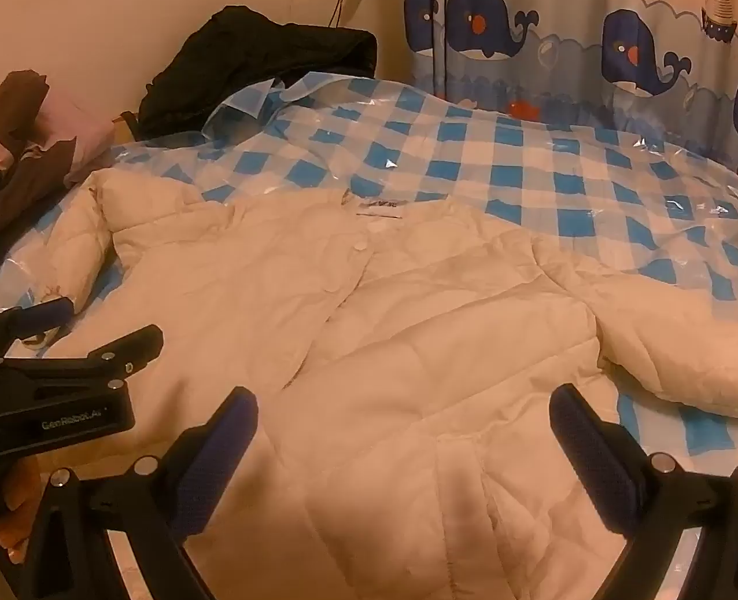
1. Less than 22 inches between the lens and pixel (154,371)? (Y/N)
Y
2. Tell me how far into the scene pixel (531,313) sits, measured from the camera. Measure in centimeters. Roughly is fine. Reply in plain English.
The z-distance from the camera to pixel (531,313) is 28 centimeters.
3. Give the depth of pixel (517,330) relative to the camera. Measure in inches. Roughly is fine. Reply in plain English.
The z-distance from the camera to pixel (517,330) is 11 inches.
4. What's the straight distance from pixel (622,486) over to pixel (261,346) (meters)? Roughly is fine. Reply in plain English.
From pixel (622,486) to pixel (261,346) it is 0.28 meters.
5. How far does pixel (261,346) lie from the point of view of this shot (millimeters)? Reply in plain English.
Pixel (261,346) lies at roughly 294 millimeters from the camera.
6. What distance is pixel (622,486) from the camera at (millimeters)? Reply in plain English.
The z-distance from the camera to pixel (622,486) is 61 millimeters.
